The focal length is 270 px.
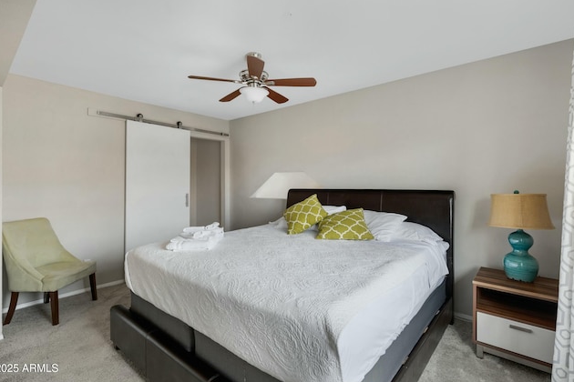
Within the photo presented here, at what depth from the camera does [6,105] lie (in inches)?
111

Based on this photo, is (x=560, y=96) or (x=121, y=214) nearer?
(x=560, y=96)

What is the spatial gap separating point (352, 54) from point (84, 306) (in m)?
3.78

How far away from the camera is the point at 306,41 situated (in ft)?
7.30

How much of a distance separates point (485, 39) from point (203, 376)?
3.12 meters

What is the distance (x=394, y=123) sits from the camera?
10.1 ft

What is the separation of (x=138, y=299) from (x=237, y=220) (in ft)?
9.34

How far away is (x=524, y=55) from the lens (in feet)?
7.73

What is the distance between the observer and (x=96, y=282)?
325cm

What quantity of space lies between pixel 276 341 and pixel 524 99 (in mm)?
2825

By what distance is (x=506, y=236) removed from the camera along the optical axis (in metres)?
2.43

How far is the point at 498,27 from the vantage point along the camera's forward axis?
80.4 inches

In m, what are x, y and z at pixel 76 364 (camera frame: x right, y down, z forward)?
(-1.55, 1.27, 1.95)

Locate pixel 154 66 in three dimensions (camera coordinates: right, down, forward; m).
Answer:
(-1.34, -1.26, 2.70)

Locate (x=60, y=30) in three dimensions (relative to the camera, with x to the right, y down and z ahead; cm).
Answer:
(-175, -124, 206)

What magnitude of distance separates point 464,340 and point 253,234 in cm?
209

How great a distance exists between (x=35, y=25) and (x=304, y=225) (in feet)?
9.11

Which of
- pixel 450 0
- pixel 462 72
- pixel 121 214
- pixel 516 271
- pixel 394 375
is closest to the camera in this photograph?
pixel 394 375

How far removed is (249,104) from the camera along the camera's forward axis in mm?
3987

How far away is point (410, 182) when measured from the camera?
299 cm

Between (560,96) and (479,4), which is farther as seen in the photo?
(560,96)

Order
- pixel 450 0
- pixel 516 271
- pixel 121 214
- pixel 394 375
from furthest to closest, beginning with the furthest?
pixel 121 214 → pixel 516 271 → pixel 450 0 → pixel 394 375

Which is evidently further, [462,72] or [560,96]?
[462,72]
